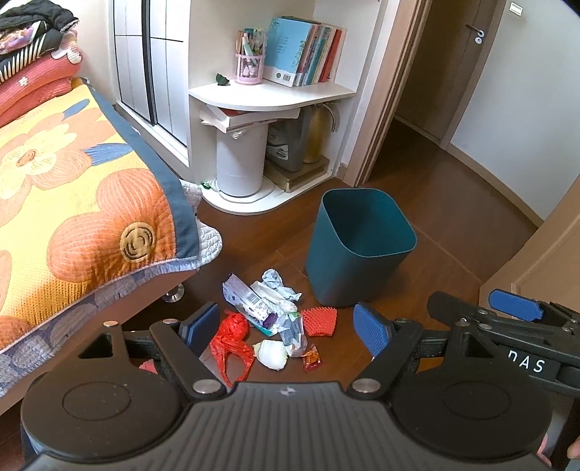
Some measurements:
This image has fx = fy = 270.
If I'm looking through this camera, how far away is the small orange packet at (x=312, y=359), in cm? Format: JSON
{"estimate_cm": 70}
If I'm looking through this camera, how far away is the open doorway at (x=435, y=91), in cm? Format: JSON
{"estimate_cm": 181}
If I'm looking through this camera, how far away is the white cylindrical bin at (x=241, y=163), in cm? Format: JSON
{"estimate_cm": 95}
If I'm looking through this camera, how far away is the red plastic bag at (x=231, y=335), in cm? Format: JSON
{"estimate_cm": 70}
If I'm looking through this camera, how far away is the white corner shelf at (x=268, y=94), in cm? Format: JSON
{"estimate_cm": 81}
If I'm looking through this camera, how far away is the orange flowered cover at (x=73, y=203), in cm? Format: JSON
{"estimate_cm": 35}
